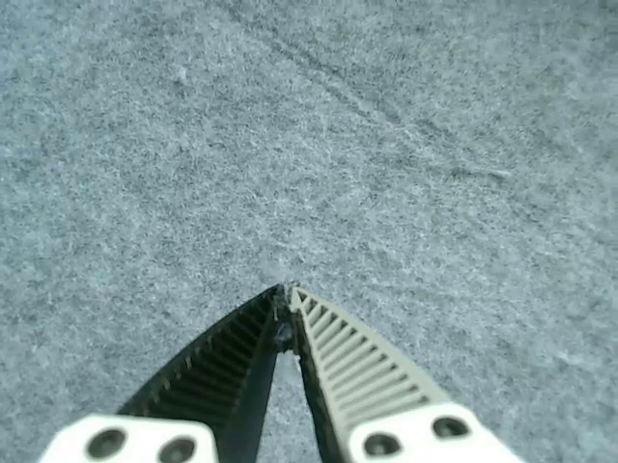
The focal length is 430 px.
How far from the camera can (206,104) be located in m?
0.166

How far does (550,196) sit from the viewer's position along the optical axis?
0.167 m

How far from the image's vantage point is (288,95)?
16.6 cm

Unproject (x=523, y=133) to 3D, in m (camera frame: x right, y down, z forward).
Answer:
(0.082, -0.037, 0.167)

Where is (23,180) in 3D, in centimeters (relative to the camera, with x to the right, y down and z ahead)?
(-10.7, -1.9, 16.5)

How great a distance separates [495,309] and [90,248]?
15.5cm

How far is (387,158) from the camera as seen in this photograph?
0.546 ft

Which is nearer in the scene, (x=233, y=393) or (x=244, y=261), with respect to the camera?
(x=233, y=393)

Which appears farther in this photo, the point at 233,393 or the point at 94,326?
the point at 94,326

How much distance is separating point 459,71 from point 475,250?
68mm

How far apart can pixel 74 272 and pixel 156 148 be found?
0.184 feet

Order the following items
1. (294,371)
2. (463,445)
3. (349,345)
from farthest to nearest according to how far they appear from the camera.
(294,371) → (349,345) → (463,445)

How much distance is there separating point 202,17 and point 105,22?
0.037m

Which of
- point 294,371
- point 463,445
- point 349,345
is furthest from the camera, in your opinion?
point 294,371

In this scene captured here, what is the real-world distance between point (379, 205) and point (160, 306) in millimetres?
91

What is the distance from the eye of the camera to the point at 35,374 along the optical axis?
0.538 ft

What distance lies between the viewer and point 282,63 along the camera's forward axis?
166mm

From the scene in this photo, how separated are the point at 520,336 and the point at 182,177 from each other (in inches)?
5.57

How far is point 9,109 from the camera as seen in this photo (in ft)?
0.542

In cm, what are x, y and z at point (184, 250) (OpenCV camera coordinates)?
(-4.7, 0.7, 16.5)

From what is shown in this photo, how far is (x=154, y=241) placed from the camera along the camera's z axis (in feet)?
0.542

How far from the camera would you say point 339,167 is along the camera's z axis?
16.6cm
